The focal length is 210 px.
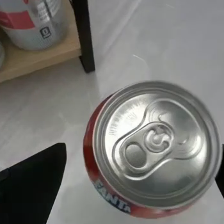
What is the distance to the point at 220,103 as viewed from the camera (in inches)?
8.81

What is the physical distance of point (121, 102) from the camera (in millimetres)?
86

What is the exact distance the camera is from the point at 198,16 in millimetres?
260

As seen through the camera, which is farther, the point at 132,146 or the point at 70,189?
the point at 70,189

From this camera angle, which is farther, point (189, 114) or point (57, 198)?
point (57, 198)

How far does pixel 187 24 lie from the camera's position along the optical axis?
0.840ft

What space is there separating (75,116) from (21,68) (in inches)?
2.70

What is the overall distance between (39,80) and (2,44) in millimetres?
56

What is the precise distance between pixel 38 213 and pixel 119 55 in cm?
19.7

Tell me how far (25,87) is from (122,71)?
0.108 metres

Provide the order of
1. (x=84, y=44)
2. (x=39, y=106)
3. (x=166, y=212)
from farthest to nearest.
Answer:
(x=39, y=106) → (x=84, y=44) → (x=166, y=212)

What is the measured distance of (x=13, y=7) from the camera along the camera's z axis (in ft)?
0.458

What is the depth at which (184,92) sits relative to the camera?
0.087 meters

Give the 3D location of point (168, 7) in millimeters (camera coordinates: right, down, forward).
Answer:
(72, -134, 264)

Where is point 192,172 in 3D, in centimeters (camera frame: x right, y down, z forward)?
(3.1, 2.3, 7.8)

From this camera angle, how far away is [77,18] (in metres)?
0.156

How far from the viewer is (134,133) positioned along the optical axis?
8.2cm
